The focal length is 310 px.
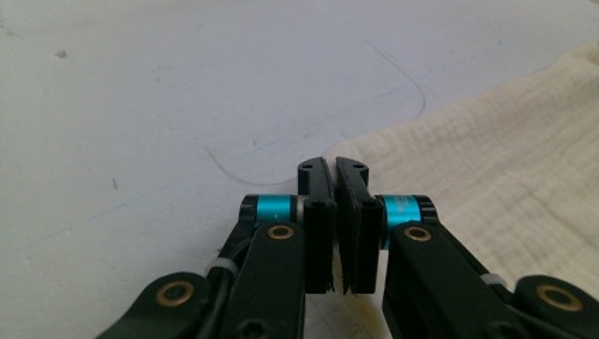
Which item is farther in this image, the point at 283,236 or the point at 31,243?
the point at 31,243

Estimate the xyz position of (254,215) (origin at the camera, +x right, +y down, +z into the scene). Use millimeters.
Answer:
(-12, 12, 81)

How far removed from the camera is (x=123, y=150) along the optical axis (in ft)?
0.476

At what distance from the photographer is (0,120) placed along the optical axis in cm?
14.5

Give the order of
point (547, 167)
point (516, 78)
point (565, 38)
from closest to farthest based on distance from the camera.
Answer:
point (547, 167)
point (516, 78)
point (565, 38)

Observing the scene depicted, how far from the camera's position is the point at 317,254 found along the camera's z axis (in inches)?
3.16

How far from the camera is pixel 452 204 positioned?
0.150 m

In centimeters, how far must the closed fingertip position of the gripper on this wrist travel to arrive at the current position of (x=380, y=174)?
4.9

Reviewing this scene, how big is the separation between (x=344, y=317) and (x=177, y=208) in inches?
3.19

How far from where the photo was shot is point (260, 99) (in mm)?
180

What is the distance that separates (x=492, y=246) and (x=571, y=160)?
10.8cm

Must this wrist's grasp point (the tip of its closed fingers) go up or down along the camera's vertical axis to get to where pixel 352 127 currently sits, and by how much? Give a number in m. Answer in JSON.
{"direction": "up", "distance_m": 0.031}

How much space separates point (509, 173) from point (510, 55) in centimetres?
14.0

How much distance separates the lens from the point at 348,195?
8.6 centimetres

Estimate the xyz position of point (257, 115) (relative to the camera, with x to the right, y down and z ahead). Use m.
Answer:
(-0.023, -0.030, 0.172)

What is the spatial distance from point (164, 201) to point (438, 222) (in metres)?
0.109

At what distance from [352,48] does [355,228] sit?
18.2 centimetres

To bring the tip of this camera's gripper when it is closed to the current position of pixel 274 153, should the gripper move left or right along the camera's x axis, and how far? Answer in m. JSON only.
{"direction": "left", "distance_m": 0.022}

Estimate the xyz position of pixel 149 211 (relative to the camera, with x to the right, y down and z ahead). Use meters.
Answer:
(-0.064, 0.018, 0.130)

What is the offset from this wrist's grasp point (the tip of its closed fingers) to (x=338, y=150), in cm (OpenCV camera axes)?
(1.1, -1.8, 4.8)

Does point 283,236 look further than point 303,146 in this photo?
No

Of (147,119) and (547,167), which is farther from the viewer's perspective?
(547,167)

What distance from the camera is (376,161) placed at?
155 millimetres

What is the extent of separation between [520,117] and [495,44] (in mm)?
104

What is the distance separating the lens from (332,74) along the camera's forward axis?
0.204 meters

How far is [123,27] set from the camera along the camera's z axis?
0.201m

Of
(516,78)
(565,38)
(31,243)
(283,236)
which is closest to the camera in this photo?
(283,236)
